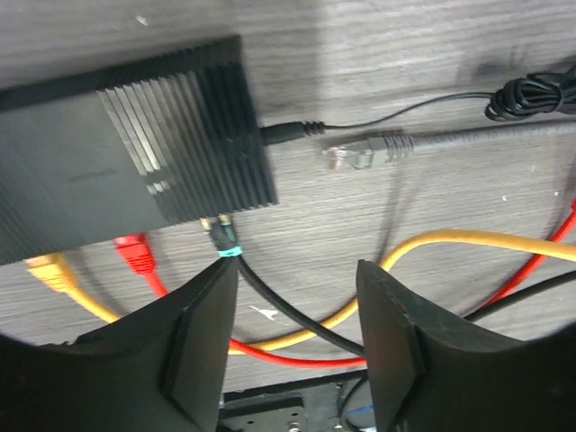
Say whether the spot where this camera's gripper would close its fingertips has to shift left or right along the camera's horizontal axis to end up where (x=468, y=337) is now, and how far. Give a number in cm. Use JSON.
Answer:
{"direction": "right", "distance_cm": 3.0}

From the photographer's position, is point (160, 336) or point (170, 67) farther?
point (170, 67)

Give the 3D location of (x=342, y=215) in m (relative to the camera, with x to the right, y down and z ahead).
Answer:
(0.031, 0.000, 0.220)

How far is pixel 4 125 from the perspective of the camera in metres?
0.139

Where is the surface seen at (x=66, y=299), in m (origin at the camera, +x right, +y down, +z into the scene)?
(-0.132, 0.050, 0.235)

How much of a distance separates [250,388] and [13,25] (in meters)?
0.295

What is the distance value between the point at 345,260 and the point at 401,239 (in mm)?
37

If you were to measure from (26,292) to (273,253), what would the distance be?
144mm

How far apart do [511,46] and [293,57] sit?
9.8cm

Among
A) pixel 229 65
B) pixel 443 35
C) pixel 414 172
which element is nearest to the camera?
pixel 229 65

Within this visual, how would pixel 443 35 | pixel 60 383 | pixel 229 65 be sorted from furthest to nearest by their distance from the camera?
pixel 443 35 > pixel 229 65 > pixel 60 383

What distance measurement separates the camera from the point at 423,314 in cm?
8.6

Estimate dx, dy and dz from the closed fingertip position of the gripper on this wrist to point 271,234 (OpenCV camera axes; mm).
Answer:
(-12, -8, 73)

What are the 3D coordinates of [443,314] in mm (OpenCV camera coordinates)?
(36, 23, 87)

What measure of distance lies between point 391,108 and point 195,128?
3.60 inches

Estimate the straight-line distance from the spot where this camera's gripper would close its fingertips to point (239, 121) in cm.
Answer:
5.8

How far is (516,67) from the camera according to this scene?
0.574ft

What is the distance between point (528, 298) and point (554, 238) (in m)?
0.071

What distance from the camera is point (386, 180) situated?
8.18 inches

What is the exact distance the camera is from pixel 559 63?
176mm

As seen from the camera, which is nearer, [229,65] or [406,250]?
[229,65]

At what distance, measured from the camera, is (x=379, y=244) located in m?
0.238

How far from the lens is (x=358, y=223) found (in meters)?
0.225

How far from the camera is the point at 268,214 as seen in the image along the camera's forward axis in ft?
0.699

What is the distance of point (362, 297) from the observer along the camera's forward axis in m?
0.126

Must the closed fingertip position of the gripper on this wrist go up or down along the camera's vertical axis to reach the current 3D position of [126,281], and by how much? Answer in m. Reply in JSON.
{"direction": "down", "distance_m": 0.020}

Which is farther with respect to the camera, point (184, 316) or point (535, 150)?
point (535, 150)
